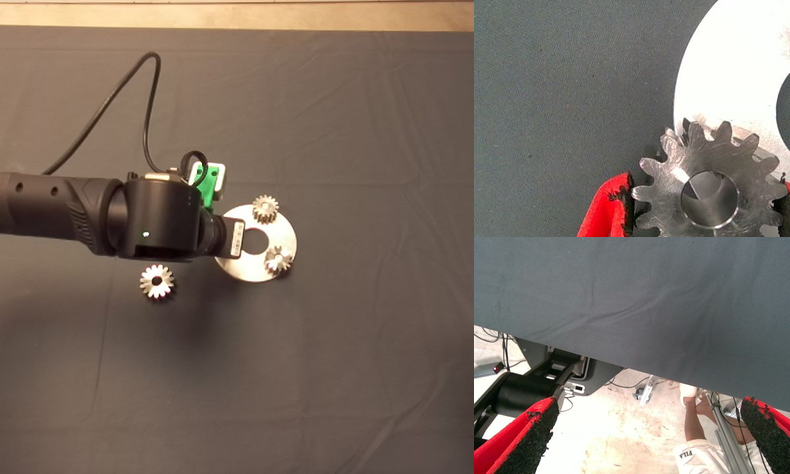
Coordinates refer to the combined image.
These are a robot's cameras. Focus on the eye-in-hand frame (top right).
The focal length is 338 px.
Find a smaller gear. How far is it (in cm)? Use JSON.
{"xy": [709, 200], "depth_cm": 9.3}
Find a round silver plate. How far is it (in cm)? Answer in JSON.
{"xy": [737, 71], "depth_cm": 14.4}
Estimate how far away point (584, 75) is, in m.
0.146
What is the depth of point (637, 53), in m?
0.147
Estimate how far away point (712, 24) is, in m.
0.144
